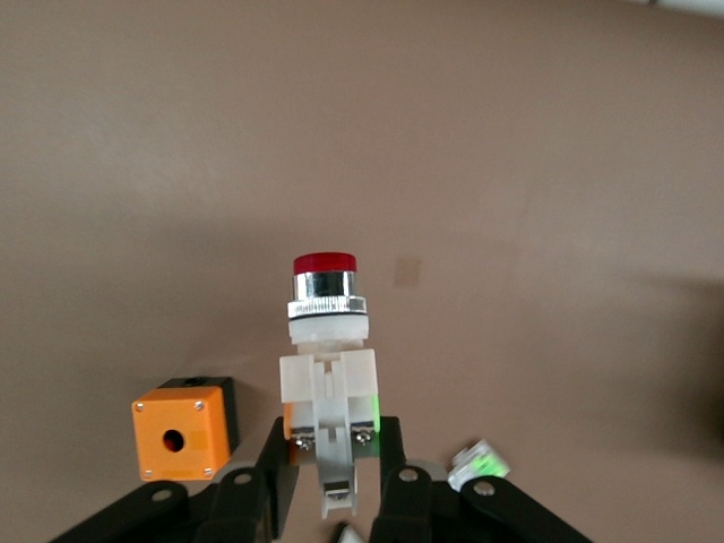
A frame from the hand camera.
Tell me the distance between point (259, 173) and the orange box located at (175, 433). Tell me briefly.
About 25.9 centimetres.
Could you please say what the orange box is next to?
It is next to the black gripper, on its left side.
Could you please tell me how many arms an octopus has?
Eight arms
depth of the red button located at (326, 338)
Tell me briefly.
I'd say 14.2 centimetres.
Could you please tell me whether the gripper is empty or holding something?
Holding something
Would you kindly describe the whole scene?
A black two-fingered gripper holds a push button with a red top and a white body above a plain brownish surface. An orange and black box with a round hole sits to the left, and a small white and green part lies to the right.
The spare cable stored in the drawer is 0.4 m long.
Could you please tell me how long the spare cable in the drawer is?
The spare cable is 0.4 m long.
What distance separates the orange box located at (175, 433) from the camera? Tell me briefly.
Roughly 40.9 centimetres from the viewpoint.
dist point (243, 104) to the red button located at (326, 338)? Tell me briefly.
I get 34.9 centimetres.
